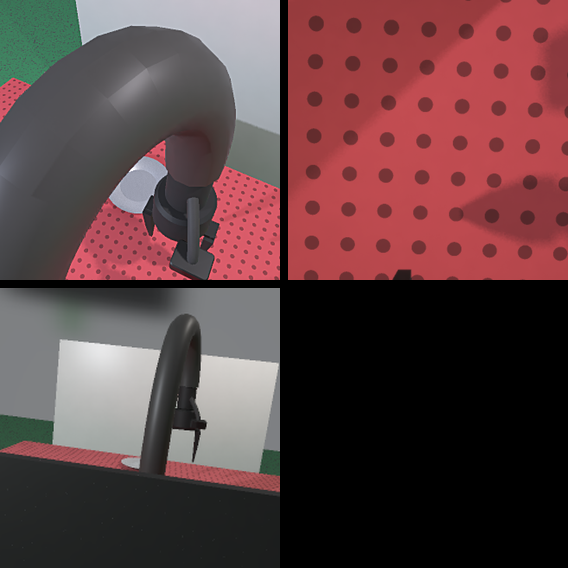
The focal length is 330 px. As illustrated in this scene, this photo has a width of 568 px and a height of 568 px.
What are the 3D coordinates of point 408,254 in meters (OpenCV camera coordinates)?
(-0.011, 0.068, 0.198)

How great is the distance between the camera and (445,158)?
193 millimetres

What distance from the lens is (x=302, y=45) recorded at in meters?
0.19

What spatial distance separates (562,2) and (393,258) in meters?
0.18

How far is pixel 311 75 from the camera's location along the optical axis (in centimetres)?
19.1

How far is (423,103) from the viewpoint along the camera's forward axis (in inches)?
7.53

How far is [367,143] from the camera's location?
0.635ft

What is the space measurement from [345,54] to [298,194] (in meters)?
0.09

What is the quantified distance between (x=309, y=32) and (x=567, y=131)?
15.9 cm

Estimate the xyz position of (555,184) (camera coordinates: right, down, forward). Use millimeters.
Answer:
(76, 26, 193)

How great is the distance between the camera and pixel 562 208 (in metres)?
0.20

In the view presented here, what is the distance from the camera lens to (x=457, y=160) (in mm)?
193

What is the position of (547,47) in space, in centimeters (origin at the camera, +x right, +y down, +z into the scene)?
(6.8, -5.3, 18.7)

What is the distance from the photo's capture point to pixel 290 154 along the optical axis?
19.5 cm

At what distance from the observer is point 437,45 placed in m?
0.19
